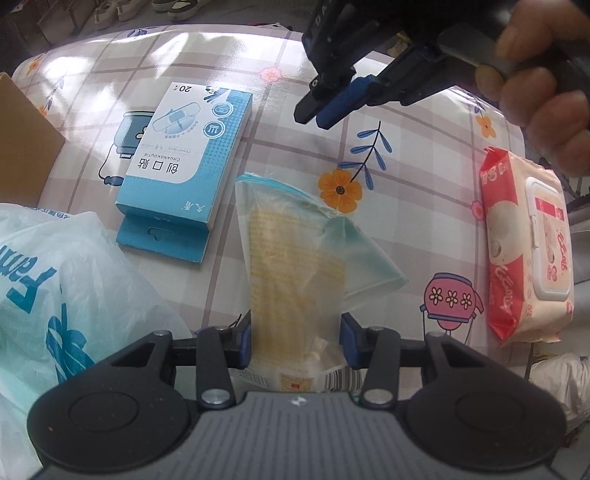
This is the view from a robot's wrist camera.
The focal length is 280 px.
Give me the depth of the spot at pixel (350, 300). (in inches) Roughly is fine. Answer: 5 in
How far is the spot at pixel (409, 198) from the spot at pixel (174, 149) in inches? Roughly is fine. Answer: 7 in
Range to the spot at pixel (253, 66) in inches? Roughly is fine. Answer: 8 in
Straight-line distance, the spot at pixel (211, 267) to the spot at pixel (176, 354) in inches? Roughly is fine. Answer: 4 in
